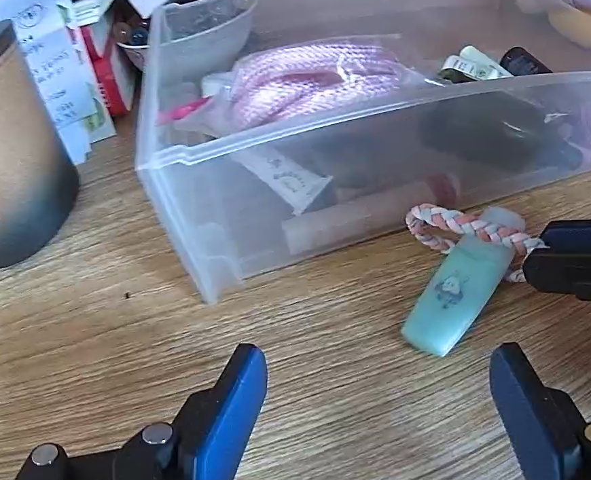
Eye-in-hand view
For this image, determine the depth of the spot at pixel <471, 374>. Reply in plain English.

The spot at pixel <471, 374> lies at roughly 0.141m from the camera.

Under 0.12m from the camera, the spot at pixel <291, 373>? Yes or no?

no

